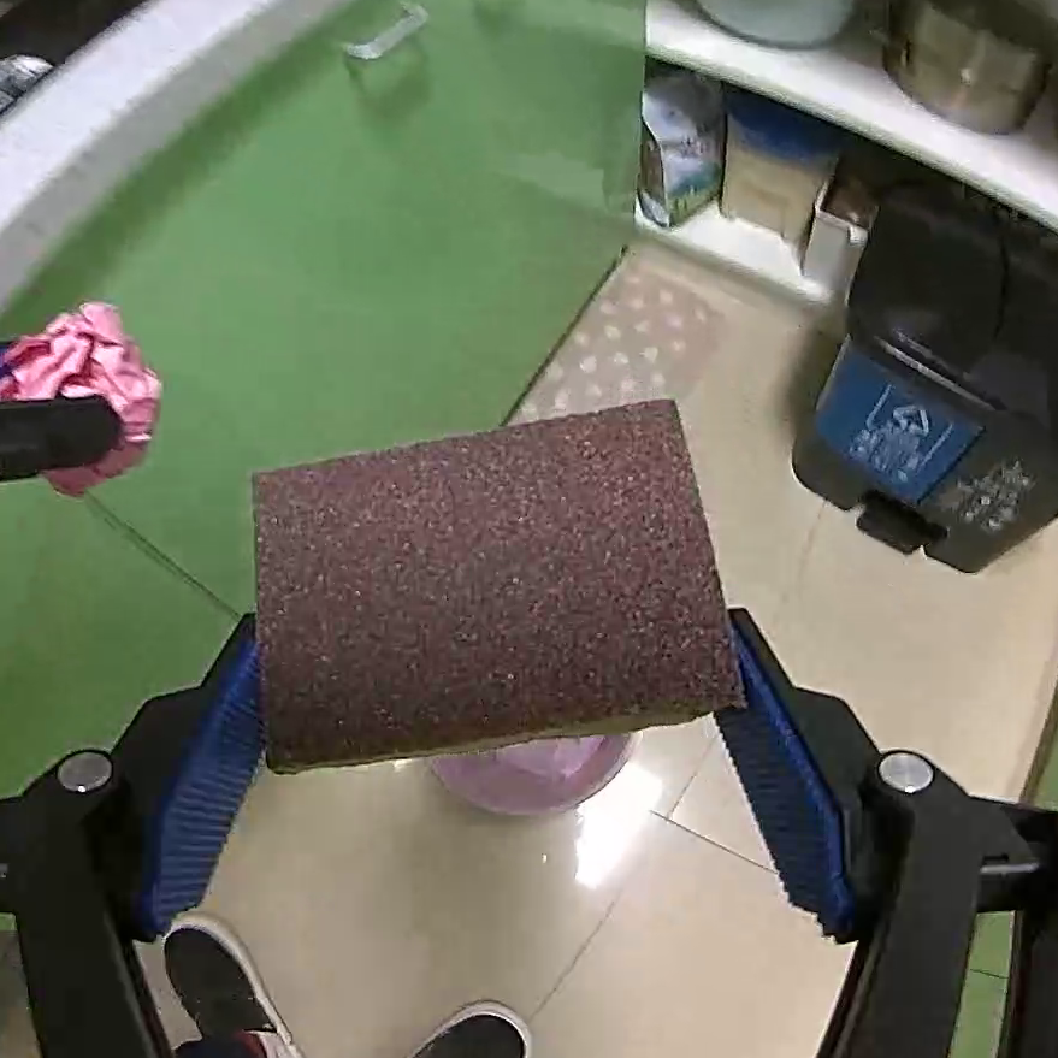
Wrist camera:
Q1. Which way, closer to the camera or farther from it, must the small pink-lined bin @ (538, 768) be carried to arrive at the brown sponge?
A1. closer

Q2. On screen, relative to the small pink-lined bin @ (538, 768), is the brown sponge up or down?
A2. up

Q3. Is the brown sponge wider than 20 millimeters in width? Write 1 for yes and 0 for no.
A3. 1

